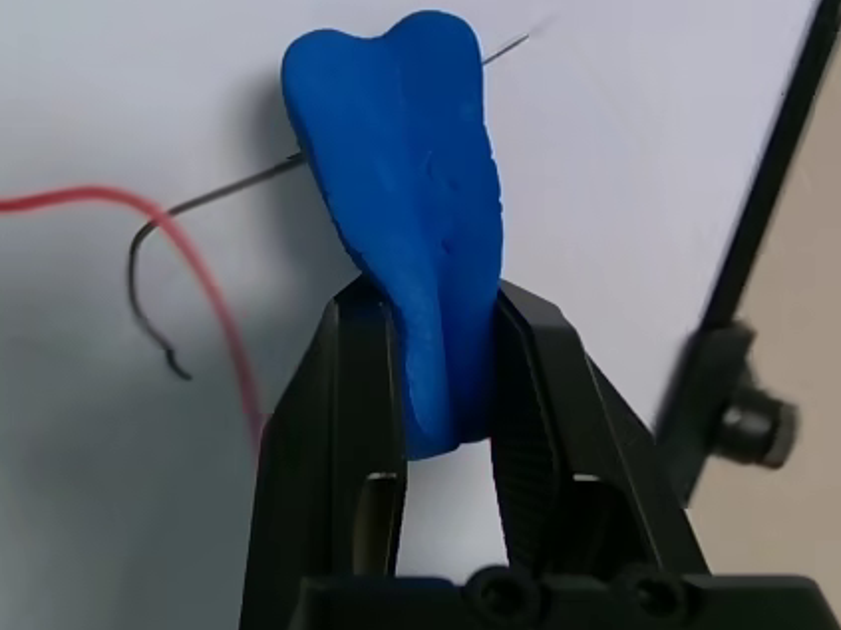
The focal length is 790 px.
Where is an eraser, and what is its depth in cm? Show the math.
Location: (404, 203)
Opposite edges: (372, 38), (480, 437)
Size in the image = √((480 - 372)² + (437 - 38)²) = 413 px
Real size ≈ 6.6 cm
Depth = focal length · real size / size in the image = 790 · 6.6 / 413 = 12.6 cm
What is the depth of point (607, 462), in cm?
8.9
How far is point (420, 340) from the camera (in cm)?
12.0
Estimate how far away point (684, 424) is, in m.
0.161
